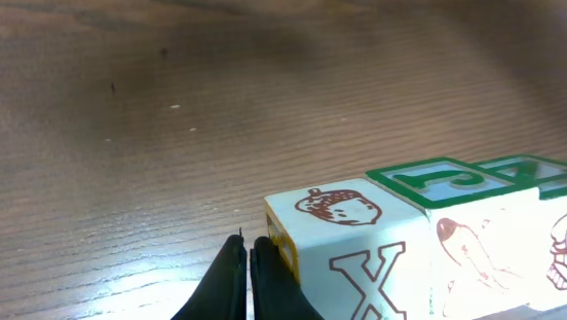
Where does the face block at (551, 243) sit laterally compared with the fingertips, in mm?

About 82 mm right.

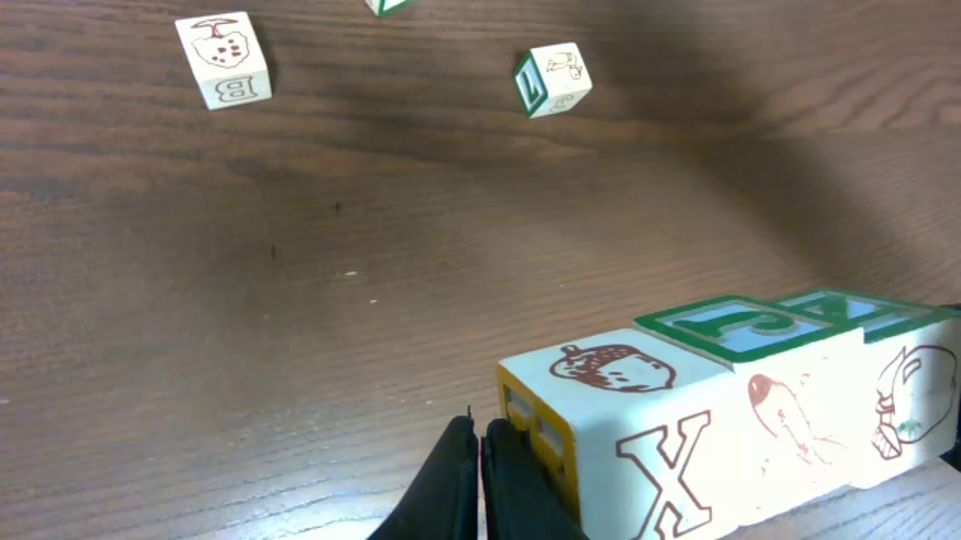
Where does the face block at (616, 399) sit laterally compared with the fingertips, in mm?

About 23 mm right.

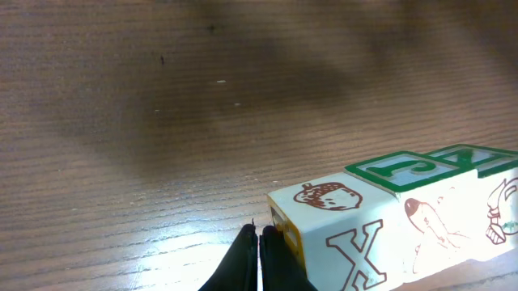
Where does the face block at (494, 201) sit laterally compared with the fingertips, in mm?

About 86 mm right.

